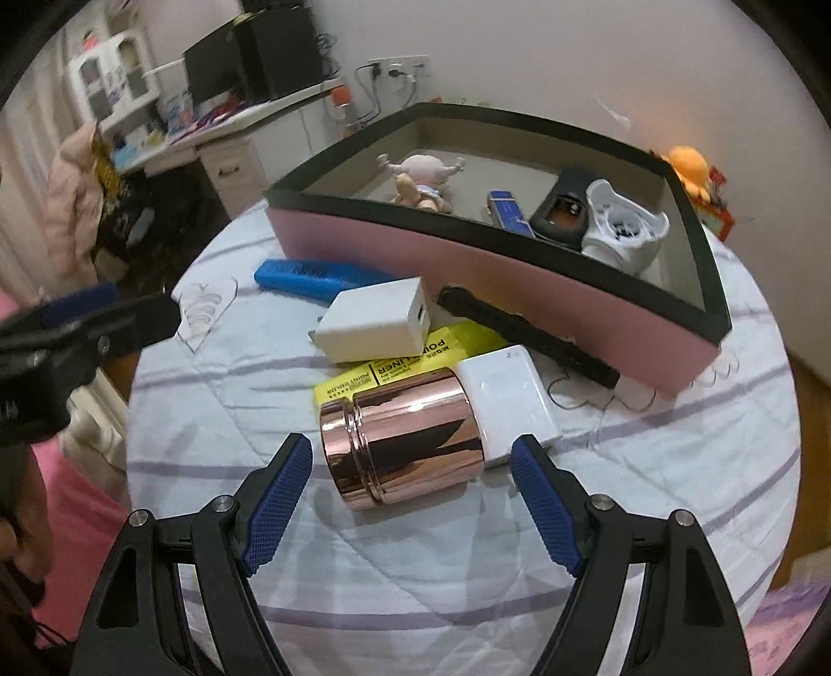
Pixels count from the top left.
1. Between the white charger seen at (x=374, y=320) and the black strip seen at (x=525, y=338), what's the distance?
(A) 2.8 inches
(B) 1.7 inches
(A)
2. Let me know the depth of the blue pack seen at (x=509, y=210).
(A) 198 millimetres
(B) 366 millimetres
(A)
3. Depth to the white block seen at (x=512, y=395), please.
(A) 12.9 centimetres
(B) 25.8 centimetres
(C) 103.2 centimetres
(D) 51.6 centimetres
(A)
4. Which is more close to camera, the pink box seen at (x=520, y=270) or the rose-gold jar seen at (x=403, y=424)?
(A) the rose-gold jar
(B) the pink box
(A)
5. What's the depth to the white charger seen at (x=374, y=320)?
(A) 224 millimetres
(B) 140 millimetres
(B)
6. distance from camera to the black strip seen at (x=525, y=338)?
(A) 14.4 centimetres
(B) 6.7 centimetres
(A)
